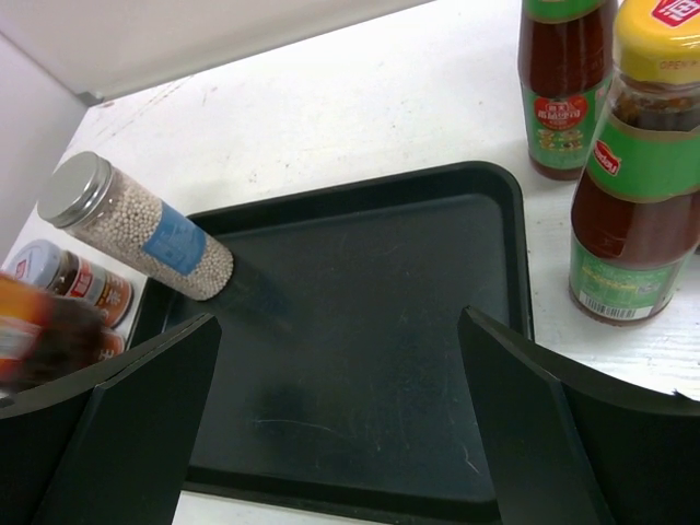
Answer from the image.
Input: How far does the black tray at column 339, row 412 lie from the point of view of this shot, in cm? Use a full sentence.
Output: From where the picture was taken, the black tray at column 339, row 412 is about 30.0 centimeters away.
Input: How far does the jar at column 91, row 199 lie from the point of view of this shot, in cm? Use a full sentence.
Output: From where the picture was taken, the jar at column 91, row 199 is about 28.7 centimeters away.
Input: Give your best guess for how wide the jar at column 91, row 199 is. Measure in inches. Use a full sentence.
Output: To grasp the jar at column 91, row 199, the gripper must open about 2.2 inches.
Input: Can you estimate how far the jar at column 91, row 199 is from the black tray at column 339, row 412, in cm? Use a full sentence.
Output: The segment joining the black tray at column 339, row 412 and the jar at column 91, row 199 has a length of 22.3 centimeters.
